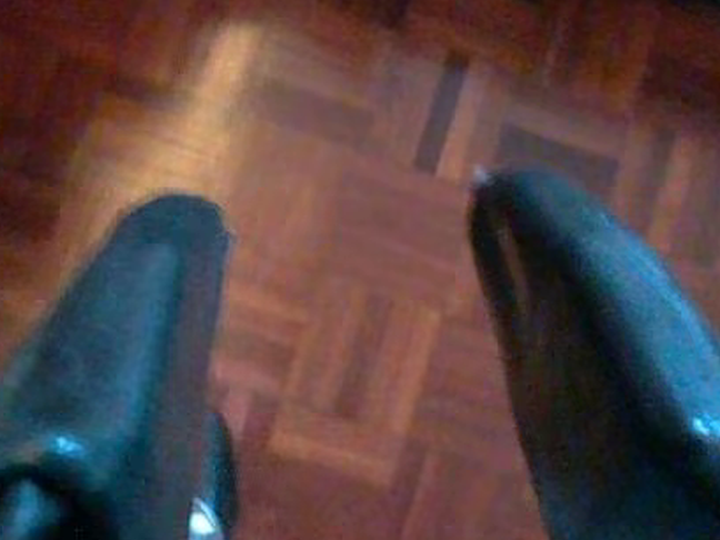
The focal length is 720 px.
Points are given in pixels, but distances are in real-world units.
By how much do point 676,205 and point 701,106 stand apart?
107mm

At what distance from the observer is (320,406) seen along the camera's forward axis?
66.7 centimetres

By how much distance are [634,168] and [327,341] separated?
354 mm

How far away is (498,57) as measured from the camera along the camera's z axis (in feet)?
2.293

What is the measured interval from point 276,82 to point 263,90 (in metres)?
0.015

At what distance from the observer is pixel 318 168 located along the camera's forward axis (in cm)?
67.8

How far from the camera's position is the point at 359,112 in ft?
2.241

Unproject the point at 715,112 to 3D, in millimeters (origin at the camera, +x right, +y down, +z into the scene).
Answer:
(367, -163, 734)

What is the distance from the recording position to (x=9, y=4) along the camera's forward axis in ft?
2.142

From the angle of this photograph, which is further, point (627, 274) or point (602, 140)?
point (602, 140)

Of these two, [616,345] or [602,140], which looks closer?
[616,345]

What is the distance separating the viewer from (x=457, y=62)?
0.695 m

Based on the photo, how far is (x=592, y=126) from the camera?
0.712m

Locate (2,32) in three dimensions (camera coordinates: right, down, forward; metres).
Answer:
(-0.334, -0.222, 0.651)

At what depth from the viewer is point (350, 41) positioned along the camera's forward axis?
68.4cm

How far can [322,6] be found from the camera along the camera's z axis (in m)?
0.683

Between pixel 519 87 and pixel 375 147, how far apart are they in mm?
157

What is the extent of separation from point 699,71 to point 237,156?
1.576 ft

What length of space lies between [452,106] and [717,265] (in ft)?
1.034

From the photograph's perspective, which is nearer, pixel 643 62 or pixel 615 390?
pixel 615 390

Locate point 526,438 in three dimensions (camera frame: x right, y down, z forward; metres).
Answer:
(0.019, 0.020, 0.083)
